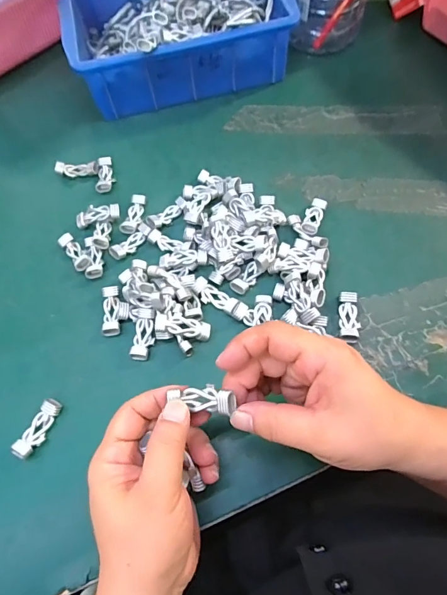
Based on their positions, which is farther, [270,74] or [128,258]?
[270,74]

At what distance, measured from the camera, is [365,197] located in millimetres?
381

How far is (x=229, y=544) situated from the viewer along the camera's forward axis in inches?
12.14

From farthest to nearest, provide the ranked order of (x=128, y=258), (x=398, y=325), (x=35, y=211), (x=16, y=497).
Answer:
(x=35, y=211) > (x=128, y=258) > (x=398, y=325) > (x=16, y=497)

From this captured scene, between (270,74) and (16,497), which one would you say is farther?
(270,74)

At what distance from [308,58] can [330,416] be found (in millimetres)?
446

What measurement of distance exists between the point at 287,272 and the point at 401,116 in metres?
0.237

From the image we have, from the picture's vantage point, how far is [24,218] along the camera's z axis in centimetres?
40.1

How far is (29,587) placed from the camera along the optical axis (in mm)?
259

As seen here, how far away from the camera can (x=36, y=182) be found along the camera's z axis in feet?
1.391

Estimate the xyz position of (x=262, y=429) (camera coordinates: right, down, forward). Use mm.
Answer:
(23, 76, 222)

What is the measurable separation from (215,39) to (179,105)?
8.2 cm

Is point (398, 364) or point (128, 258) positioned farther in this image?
point (128, 258)

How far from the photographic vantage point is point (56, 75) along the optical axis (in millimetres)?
489

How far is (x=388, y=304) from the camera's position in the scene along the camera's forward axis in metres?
0.331

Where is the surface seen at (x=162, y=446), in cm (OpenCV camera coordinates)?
(-3.5, 8.4, 22.0)

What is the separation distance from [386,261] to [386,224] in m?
0.040

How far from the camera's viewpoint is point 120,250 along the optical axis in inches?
14.24

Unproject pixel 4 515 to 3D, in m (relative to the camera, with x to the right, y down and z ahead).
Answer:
(-0.158, 0.158, 0.281)

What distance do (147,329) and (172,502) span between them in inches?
5.90

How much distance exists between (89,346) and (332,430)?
0.700ft

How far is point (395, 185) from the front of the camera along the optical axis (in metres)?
0.385

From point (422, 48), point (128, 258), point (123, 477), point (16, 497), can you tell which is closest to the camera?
point (123, 477)
